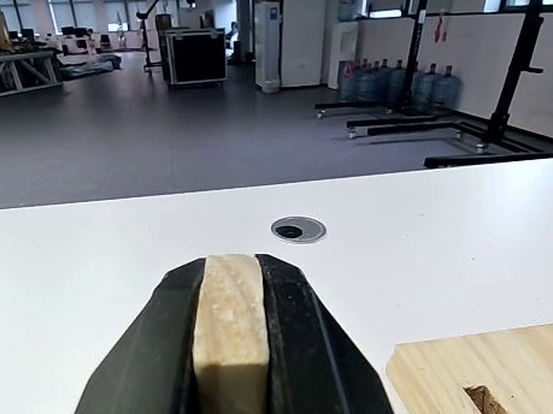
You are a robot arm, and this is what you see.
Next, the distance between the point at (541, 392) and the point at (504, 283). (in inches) 5.5 in
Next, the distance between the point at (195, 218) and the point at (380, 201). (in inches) 8.7 in
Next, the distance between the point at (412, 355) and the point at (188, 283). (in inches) 7.1 in
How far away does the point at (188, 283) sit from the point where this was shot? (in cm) 7.6 cm
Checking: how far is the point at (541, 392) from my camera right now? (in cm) 19.2 cm
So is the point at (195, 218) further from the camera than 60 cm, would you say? no
